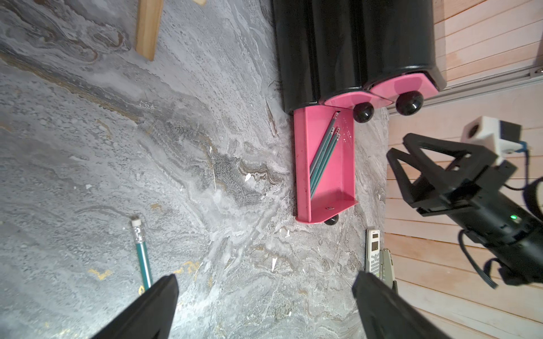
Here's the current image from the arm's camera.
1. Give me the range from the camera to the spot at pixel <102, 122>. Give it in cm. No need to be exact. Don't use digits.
Sixteen centimetres
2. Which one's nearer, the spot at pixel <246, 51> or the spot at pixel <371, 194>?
The spot at pixel <246, 51>
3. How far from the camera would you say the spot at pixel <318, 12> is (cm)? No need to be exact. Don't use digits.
Twenty-four centimetres
